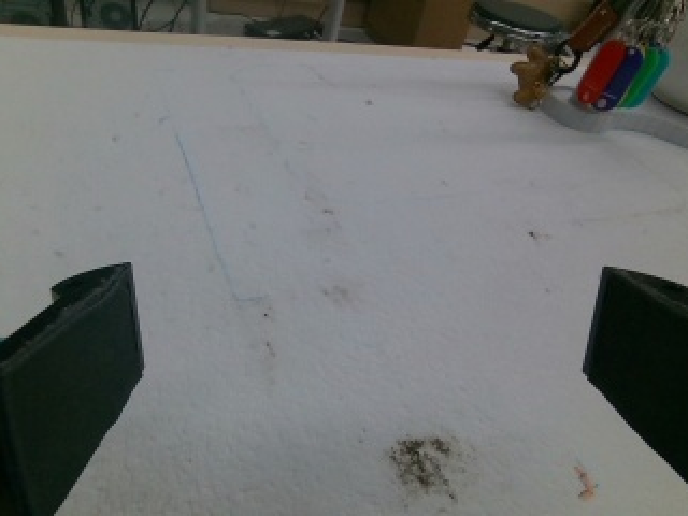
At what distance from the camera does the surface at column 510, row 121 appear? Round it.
~38 centimeters

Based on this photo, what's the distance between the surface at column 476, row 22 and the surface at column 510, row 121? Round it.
~139 centimeters

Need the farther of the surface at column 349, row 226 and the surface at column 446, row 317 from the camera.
The surface at column 349, row 226

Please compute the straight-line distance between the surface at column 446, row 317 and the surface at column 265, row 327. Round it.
~8 centimeters

